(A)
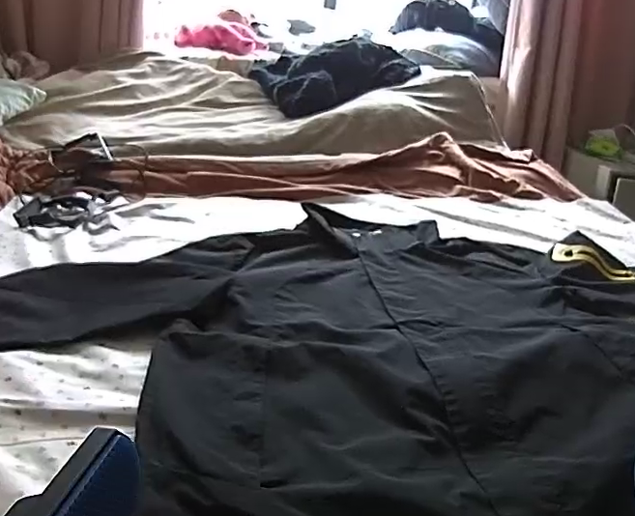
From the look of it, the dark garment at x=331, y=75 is 156.1 centimeters from the camera.
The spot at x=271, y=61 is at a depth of 190.3 centimeters.
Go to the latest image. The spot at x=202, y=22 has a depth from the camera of 197.4 centimeters.
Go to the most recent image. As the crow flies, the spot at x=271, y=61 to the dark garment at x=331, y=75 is 42.2 centimeters.
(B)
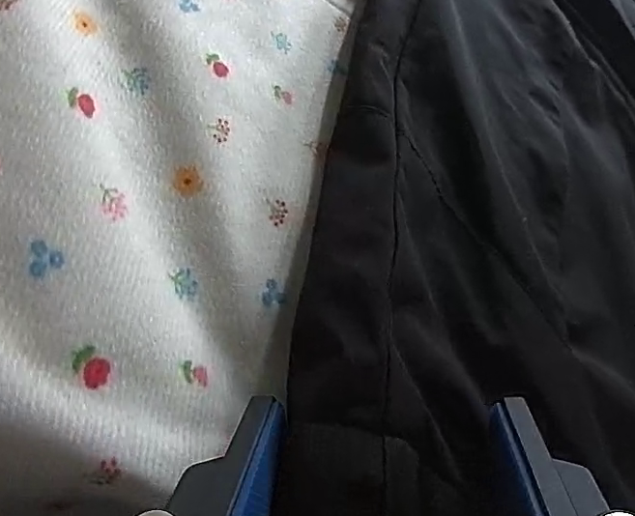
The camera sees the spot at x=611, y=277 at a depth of 23.5 centimeters.
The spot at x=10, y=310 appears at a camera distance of 9.2 centimeters.
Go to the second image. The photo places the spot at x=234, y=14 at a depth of 16.0 centimeters.
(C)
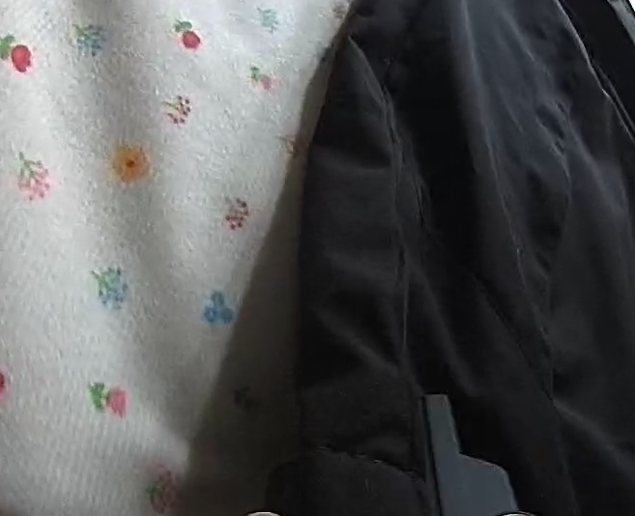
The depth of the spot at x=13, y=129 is 8.8 centimeters.
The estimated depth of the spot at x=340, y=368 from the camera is 10.8 centimeters.
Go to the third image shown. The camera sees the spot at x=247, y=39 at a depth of 13.9 centimeters.
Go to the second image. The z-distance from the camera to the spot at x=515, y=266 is 17.9 centimeters.
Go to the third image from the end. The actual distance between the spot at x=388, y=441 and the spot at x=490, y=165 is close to 102.1 centimeters.
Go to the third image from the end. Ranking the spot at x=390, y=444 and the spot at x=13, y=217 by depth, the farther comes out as the spot at x=13, y=217.
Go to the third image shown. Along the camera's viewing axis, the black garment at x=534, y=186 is 20.1 centimeters out.
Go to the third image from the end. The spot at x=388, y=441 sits 42.0 centimeters from the camera.
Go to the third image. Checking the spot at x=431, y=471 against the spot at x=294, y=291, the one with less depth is the spot at x=431, y=471.
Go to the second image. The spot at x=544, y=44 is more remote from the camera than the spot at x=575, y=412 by 10.7 centimeters.
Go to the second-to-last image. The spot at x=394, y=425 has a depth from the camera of 12.3 centimeters.
